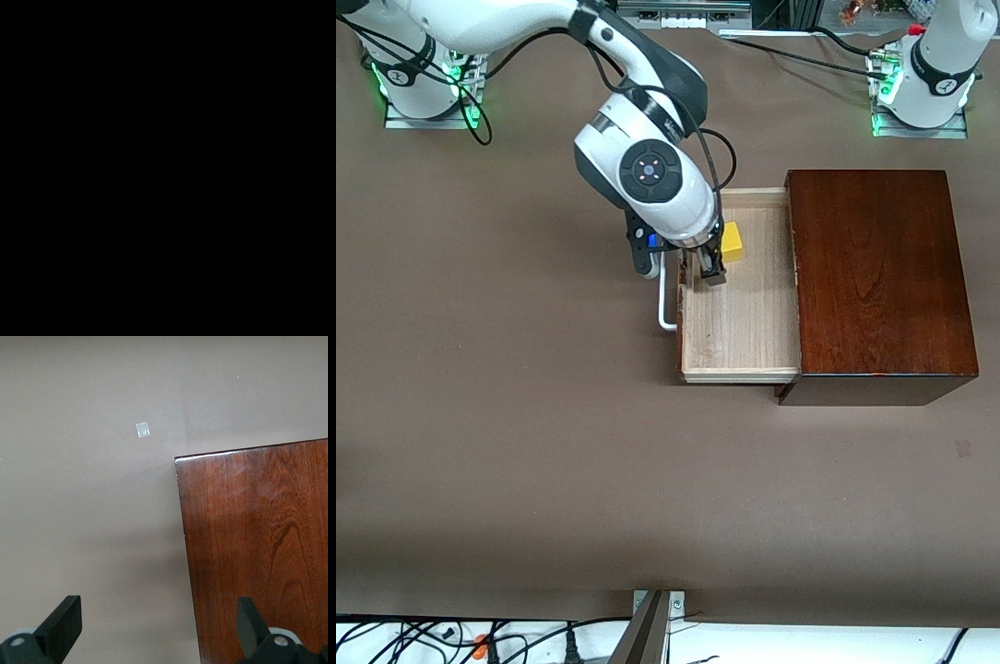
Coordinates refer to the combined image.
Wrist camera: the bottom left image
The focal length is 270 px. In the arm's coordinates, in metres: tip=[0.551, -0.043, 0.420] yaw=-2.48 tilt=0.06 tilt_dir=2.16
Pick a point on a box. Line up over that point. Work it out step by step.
Box: at (269, 541)
Spot straight below the gripper: (172, 502)
Error right in the image ≈ 0.144 m
Error up in the image ≈ -0.028 m
Image right, in the arm's axes = (cos(yaw), sin(yaw)) = (cos(-2.48), sin(-2.48)) = (-0.789, -0.614)
Image up, in the arm's axes = (-sin(yaw), cos(yaw)) = (0.614, -0.789)
Move = error right × image right + error up × image up = 0.144 × (-0.789, -0.614) + (-0.028) × (0.614, -0.789) = (-0.131, -0.066) m
New position = tip + move = (0.551, -0.043) + (-0.131, -0.066) = (0.420, -0.109) m
Length of the move = √((-0.131)² + (-0.066)²) = 0.147 m
Lined up already (within 0.02 m)? 0.147 ≥ 0.02, so no
